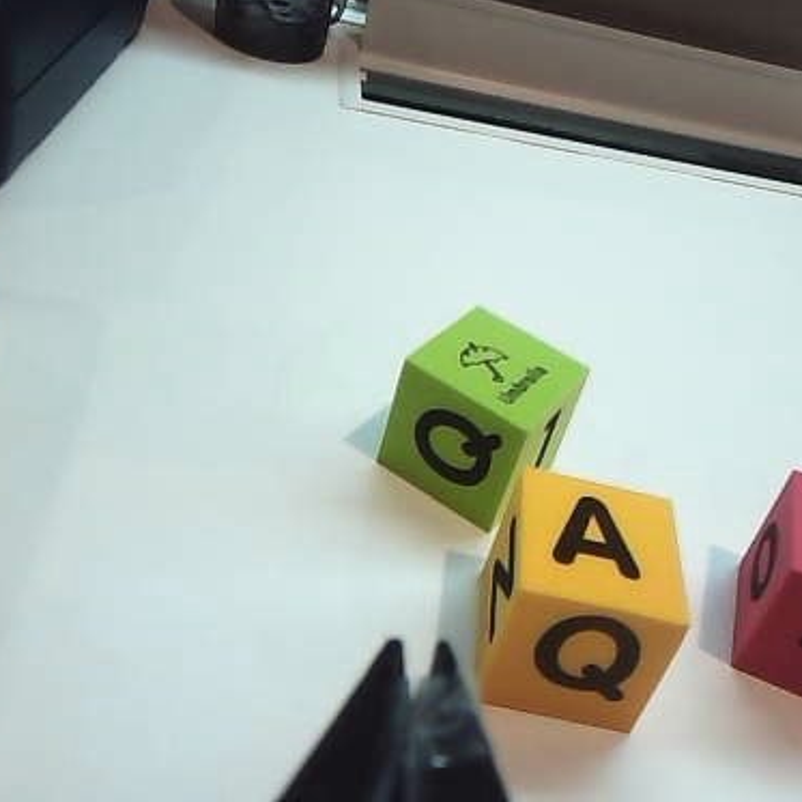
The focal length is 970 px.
### Check the distance from my fingertips to the yellow cube at [581, 588]. Use meters. Roughly is fine.
0.19 meters.

### Question for the scene: gripper goes 0.1 meters ahead in its facing direction — is the lime-green block at [484, 398] still beyond it? Write 1 for yes and 0 for no.
1

